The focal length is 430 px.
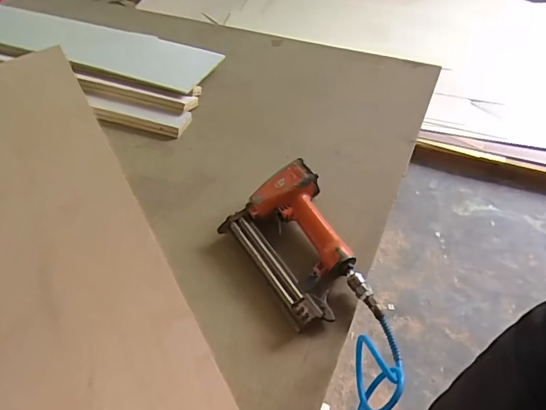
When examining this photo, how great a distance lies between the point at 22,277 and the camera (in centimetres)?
47.0

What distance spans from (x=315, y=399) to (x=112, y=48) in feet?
3.19

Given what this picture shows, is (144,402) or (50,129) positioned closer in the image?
(144,402)

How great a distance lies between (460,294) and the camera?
1.42 metres

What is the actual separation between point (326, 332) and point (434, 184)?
130.2 cm

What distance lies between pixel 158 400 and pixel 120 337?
77 mm

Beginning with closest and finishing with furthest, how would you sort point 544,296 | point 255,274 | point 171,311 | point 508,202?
point 171,311
point 255,274
point 544,296
point 508,202

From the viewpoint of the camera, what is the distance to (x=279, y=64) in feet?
3.20

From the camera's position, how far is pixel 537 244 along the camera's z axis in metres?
1.50

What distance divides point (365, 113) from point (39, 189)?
0.60 meters

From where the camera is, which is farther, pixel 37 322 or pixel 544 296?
pixel 544 296

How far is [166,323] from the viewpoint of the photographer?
1.421ft

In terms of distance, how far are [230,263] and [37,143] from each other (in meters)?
0.33

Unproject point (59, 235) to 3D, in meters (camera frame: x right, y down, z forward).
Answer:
(-0.246, 0.036, 0.496)

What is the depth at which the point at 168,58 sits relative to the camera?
1059 mm

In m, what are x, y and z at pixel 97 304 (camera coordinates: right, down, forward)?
(-0.185, 0.105, 0.452)

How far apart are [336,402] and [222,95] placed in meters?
0.92

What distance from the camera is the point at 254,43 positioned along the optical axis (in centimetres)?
101.2

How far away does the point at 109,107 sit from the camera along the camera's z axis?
0.89m

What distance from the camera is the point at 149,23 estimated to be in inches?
43.94

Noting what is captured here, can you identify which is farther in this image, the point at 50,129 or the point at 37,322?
the point at 50,129

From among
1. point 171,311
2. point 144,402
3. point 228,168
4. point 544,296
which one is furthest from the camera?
point 544,296

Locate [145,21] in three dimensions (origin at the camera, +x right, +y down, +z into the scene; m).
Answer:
(-0.332, -0.478, 1.122)
